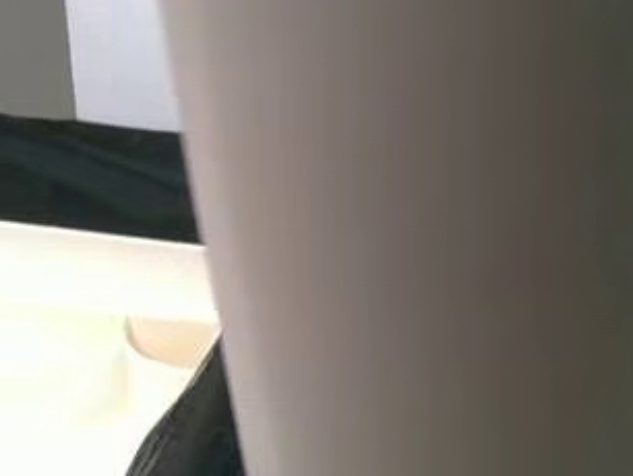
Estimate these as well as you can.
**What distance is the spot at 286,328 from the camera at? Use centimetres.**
Roughly 5.7 cm.

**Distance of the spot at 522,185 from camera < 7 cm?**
Yes.

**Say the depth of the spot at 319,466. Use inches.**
About 2.4 in.

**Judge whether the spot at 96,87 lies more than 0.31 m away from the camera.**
Yes.

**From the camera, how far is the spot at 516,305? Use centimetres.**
I'd estimate 4.7 cm.

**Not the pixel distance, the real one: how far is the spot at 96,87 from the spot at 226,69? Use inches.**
approx 20.7 in

